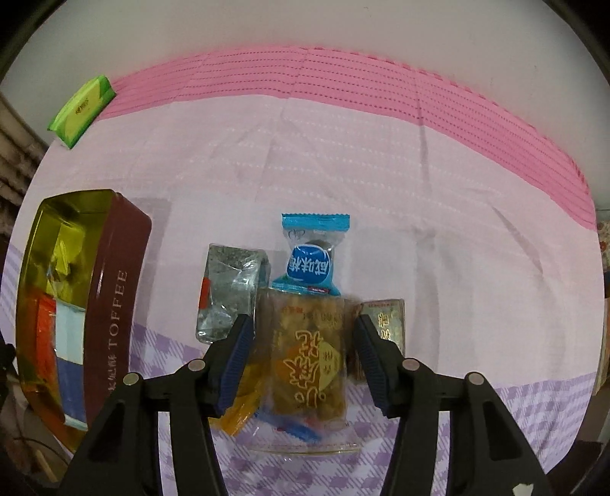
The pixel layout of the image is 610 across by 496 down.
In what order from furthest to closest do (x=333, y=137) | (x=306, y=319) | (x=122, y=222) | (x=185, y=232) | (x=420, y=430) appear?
(x=333, y=137) > (x=185, y=232) > (x=122, y=222) > (x=306, y=319) > (x=420, y=430)

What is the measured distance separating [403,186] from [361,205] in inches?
1.70

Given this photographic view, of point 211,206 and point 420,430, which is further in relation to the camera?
point 211,206

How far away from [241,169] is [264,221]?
5.3 cm

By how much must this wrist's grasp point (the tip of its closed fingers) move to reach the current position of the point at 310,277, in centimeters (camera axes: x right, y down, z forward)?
(0.2, -2.7, 0.8)

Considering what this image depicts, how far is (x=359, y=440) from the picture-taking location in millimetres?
124

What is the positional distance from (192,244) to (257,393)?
0.114 meters

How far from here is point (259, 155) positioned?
7.13 inches

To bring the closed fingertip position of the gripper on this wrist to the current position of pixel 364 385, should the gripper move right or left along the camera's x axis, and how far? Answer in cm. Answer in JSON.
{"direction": "right", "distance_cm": 3.9}

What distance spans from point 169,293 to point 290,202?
11.3cm

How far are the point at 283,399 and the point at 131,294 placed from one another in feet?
0.459

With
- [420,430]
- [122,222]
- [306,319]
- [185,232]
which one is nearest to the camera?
[420,430]

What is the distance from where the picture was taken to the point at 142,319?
14.6 centimetres

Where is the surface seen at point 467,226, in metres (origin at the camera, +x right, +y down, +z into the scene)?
(0.139, -0.029, 0.163)

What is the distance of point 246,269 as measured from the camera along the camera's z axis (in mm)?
131

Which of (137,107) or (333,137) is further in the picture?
(137,107)

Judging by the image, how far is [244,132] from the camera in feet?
0.621

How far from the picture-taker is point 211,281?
0.129 metres

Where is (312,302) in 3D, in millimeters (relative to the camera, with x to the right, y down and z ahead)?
(4, 20, 109)

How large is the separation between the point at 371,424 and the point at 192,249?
7.05 inches

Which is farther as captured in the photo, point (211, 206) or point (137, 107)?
point (137, 107)

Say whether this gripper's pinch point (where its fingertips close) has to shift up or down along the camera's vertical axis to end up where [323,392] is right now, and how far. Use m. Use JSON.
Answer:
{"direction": "down", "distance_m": 0.024}

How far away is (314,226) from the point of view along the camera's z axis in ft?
0.467

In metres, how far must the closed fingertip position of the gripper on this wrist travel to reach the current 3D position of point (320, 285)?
0.025

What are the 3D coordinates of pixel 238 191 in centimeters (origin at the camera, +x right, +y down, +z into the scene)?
(-5.1, -5.3, 17.2)

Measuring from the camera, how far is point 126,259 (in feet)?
0.454

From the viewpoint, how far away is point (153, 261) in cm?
15.8
